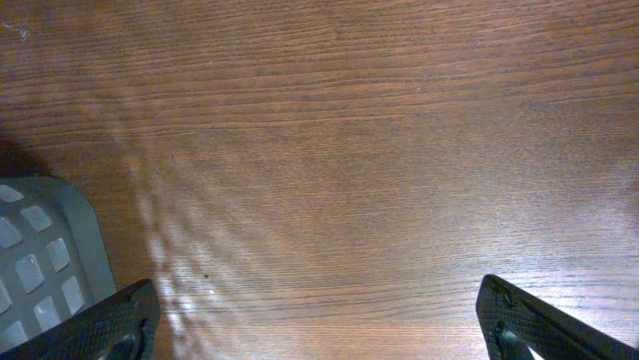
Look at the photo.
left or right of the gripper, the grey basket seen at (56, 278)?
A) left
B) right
A) left
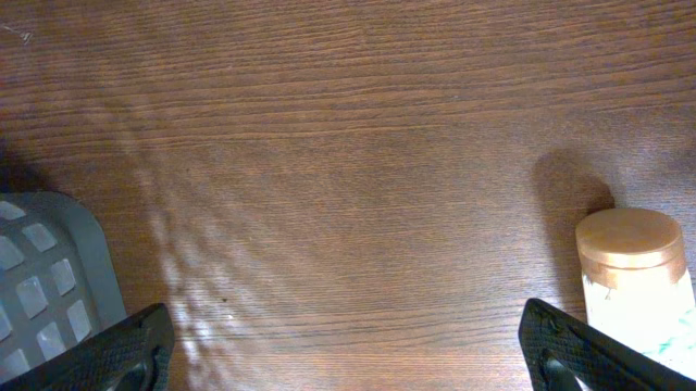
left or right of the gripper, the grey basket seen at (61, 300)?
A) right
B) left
B) left
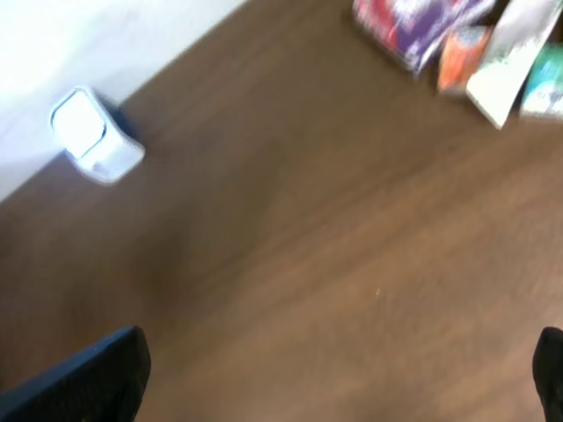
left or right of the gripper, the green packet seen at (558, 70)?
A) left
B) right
B) right
